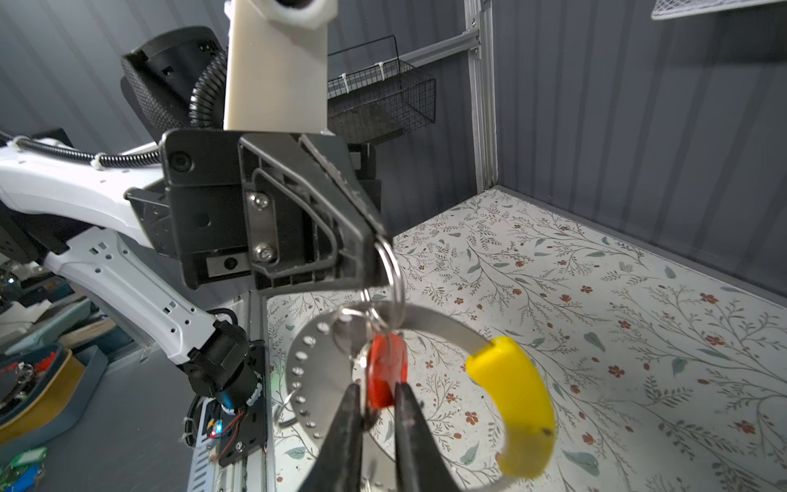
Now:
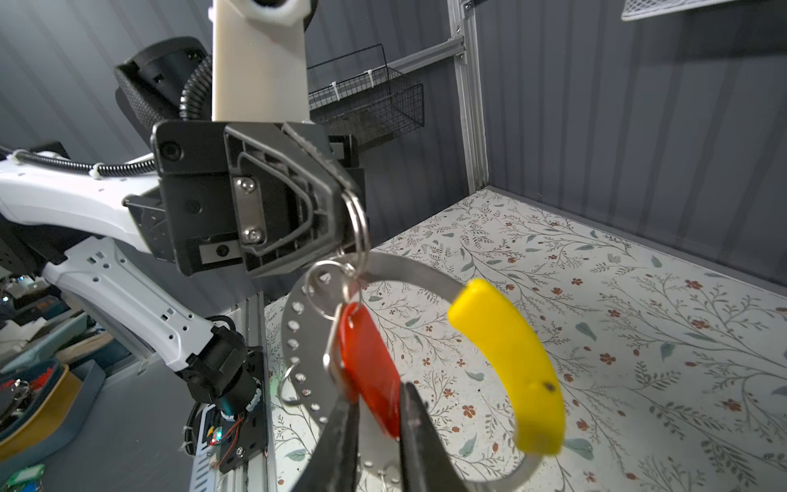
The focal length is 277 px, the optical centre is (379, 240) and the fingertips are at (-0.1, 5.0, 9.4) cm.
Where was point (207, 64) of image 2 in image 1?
[220, 61]
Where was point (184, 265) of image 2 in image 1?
[189, 277]
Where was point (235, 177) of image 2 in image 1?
[248, 192]
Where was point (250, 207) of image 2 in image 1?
[263, 224]
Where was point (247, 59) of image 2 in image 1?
[266, 61]
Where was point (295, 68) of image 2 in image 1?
[316, 72]
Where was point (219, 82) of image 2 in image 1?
[234, 86]
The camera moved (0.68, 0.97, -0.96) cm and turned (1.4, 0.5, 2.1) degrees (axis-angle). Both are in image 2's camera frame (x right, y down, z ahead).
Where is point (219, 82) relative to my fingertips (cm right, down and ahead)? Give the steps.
Match in image 1: (234, 86)
Lens distortion: small, but non-square pixels can throw off triangulation
Depth ≈ 13.0 cm
Right of the camera ≈ -7.5 cm
Down from the camera ≈ -6.9 cm
Offset = (right, down, depth) - fingertips = (-7.5, -6.9, 13.0) - (-0.1, 5.0, 9.4) = (-7.4, -11.9, 3.6) cm
Would the fingertips close on that exact spot? no
